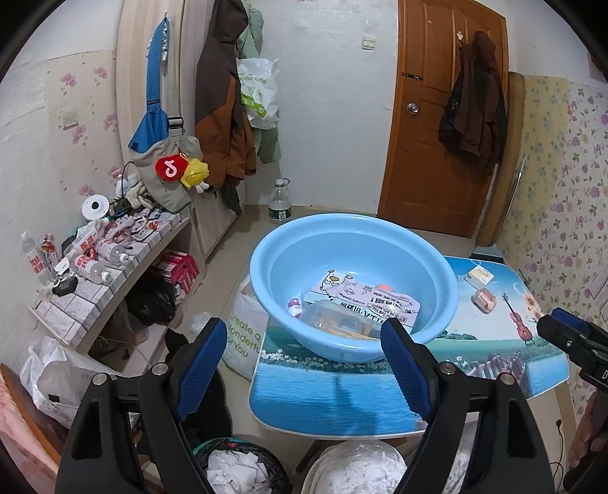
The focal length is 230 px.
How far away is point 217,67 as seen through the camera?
638 mm

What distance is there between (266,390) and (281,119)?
152.1 centimetres

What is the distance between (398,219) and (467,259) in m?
1.274

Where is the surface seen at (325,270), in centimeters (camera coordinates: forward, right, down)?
(37.3, 3.5, 2.0)

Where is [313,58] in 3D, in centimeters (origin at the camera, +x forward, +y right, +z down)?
(104.6, 6.1, -122.6)

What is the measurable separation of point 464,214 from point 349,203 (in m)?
0.963

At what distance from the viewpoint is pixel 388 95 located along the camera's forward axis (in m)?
1.138

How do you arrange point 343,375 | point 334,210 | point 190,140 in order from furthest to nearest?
point 334,210 > point 190,140 > point 343,375

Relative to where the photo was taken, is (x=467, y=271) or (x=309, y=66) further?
(x=309, y=66)

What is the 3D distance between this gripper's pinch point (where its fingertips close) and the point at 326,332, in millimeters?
69

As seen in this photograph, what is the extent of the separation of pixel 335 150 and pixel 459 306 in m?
1.348

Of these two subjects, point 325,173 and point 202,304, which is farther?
point 325,173

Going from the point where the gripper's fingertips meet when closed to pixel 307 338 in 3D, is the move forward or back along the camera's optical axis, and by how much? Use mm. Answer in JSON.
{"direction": "forward", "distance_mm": 56}

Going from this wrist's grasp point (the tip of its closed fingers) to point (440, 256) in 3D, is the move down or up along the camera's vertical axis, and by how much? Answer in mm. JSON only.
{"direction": "up", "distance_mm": 37}

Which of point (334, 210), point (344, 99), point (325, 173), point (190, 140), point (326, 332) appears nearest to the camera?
point (326, 332)

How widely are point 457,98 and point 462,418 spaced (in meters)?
1.617

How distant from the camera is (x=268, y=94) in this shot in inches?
34.11

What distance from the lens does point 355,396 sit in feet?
0.738

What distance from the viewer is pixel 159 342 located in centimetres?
77.6

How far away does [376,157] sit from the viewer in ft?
4.644

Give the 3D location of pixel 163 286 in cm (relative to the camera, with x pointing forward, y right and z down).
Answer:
(87.8, -60.7, 12.4)

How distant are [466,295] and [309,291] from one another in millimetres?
298

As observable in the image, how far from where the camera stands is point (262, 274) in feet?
0.851

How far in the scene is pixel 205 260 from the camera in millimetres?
1179

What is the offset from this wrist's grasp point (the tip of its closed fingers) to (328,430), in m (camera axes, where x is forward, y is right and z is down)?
(0.062, 0.026, 0.143)

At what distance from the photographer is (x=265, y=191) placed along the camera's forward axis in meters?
1.649

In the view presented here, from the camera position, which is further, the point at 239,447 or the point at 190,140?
the point at 190,140
